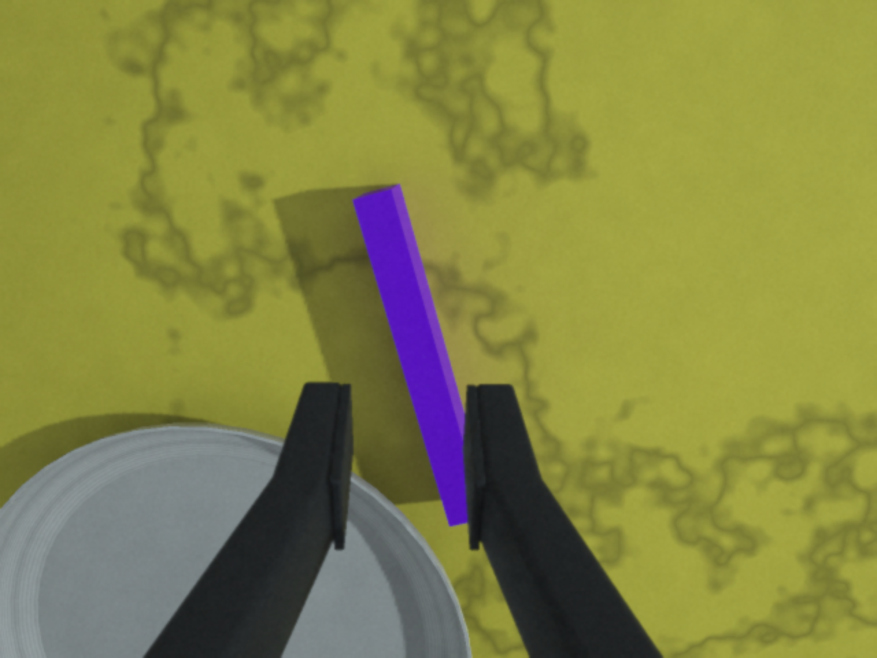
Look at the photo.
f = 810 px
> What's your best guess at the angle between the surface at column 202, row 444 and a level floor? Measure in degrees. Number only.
25
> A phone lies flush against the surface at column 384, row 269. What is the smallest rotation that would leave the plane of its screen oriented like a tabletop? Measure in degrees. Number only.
0
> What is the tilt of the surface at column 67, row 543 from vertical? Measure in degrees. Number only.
90
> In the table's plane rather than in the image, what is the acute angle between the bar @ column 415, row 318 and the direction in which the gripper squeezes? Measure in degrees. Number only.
73
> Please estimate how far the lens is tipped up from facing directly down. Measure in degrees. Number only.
16
